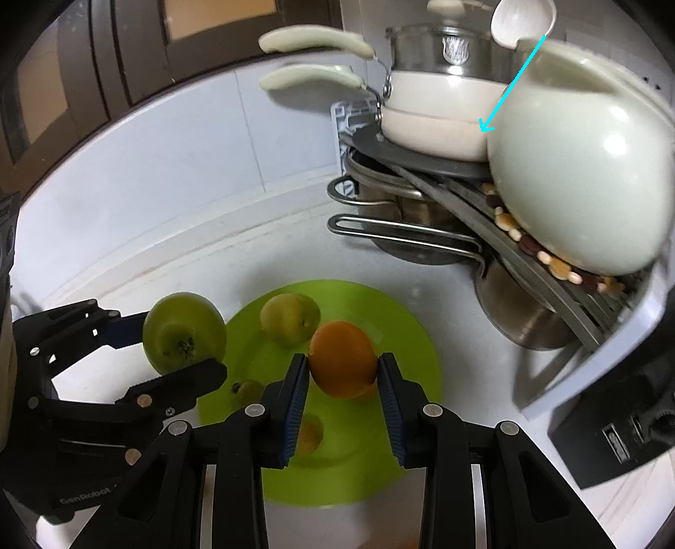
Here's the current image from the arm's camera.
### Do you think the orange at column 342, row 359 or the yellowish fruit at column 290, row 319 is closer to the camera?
The orange

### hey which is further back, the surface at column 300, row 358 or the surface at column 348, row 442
The surface at column 348, row 442

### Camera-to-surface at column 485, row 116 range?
179 millimeters

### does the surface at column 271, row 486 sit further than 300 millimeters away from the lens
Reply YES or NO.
NO

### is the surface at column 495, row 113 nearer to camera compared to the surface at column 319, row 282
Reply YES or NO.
YES

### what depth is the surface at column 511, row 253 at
144 millimeters

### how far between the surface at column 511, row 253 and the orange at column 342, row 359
127 millimeters

